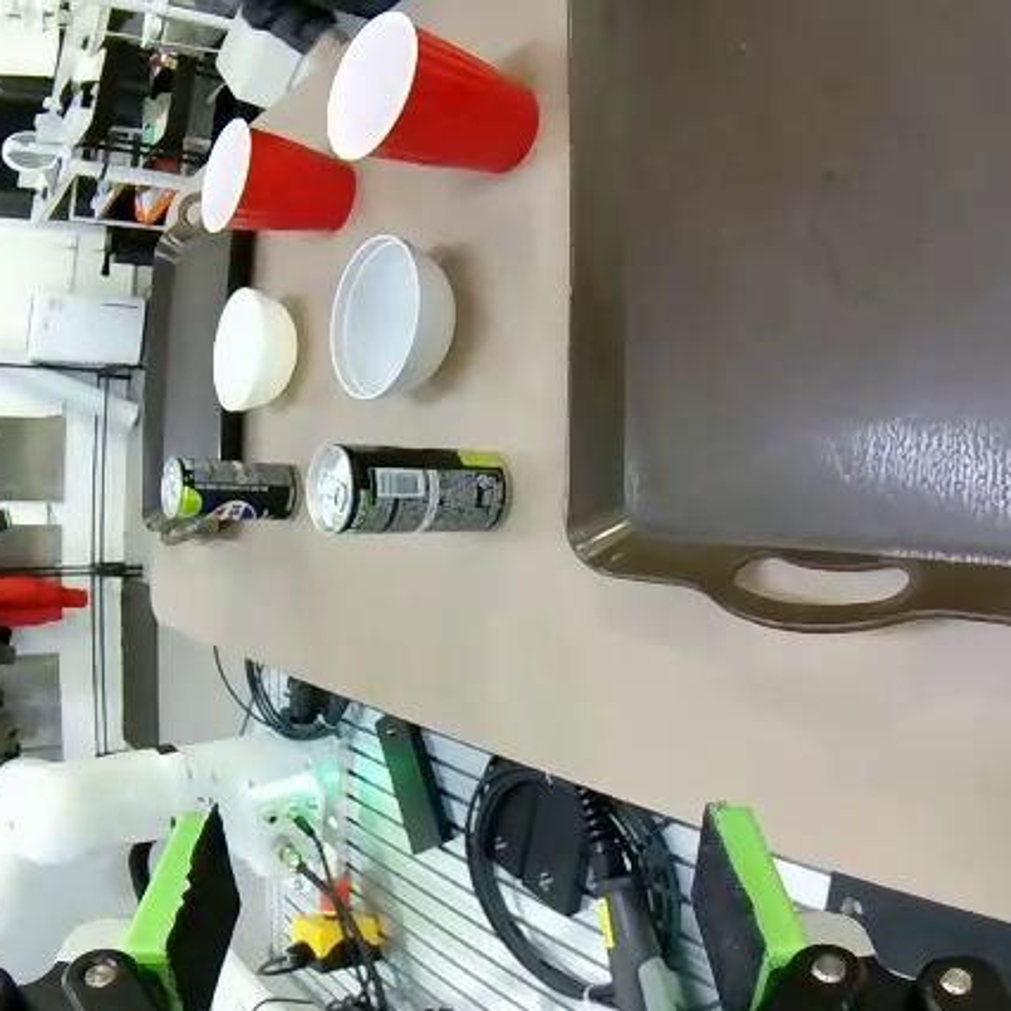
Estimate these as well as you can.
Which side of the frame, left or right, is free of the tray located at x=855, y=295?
left
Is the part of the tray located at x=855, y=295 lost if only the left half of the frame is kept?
yes
